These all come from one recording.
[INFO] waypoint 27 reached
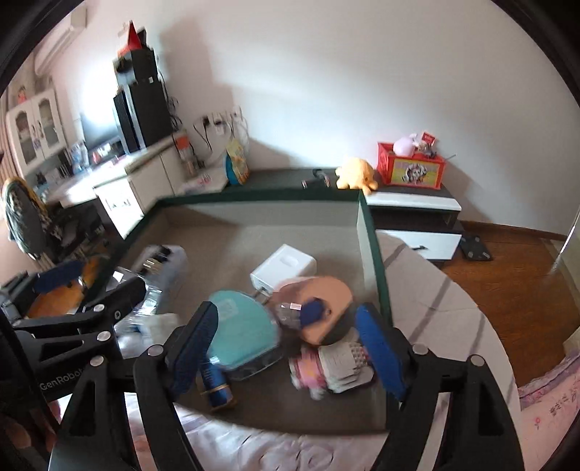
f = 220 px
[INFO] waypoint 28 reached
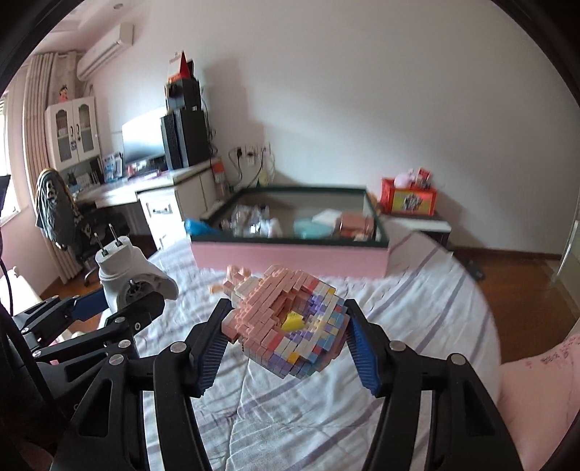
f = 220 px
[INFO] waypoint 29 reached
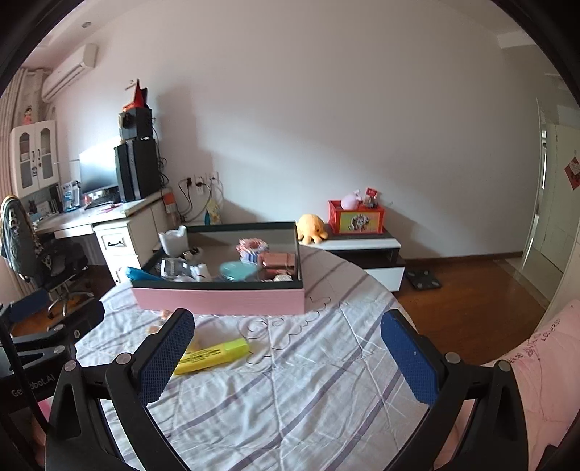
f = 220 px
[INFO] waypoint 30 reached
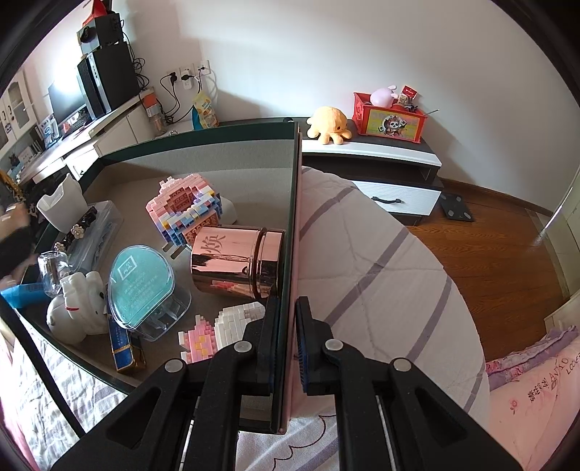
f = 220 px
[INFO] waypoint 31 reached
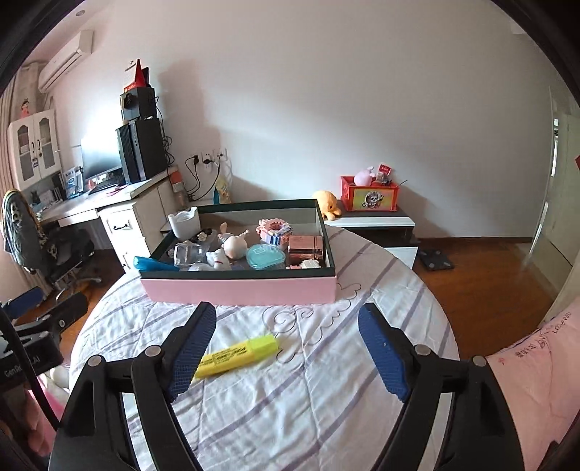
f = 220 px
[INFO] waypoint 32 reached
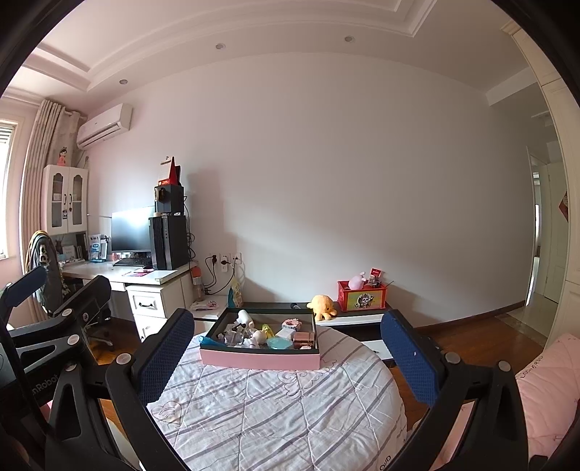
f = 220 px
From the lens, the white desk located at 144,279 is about one hundred eighteen centimetres away.
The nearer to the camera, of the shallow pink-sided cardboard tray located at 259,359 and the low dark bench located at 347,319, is the shallow pink-sided cardboard tray.
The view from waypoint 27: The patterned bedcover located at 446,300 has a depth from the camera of eighteen centimetres.
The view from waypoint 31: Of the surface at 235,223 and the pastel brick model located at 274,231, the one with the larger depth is the surface at 235,223.
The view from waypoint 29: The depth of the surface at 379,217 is one hundred thirty centimetres.
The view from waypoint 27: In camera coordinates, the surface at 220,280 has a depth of twenty-three centimetres.
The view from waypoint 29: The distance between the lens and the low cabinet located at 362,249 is one hundred nineteen centimetres.
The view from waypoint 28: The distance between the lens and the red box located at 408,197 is one hundred fifteen centimetres.
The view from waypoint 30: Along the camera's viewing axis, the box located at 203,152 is twenty-two centimetres out.
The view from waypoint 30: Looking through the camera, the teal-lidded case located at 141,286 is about twelve centimetres away.
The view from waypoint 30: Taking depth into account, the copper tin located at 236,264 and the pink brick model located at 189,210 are six centimetres apart.
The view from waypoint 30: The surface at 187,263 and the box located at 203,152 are thirteen centimetres apart.
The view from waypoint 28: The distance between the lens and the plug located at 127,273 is twelve centimetres.
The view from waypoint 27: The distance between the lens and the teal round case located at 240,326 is fifteen centimetres.
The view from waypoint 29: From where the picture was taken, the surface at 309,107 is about one hundred twenty-one centimetres away.
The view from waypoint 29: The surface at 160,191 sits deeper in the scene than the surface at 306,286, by ninety-one centimetres.
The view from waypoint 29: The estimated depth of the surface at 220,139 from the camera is one hundred twenty-eight centimetres.
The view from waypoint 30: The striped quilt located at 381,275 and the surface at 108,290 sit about twenty centimetres from each other.
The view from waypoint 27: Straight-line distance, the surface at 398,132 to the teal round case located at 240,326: one hundred twenty-four centimetres.
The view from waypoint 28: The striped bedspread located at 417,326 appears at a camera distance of twenty-one centimetres.
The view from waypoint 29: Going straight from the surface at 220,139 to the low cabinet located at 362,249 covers one hundred eleven centimetres.
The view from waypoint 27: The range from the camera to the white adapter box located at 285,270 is twenty centimetres.
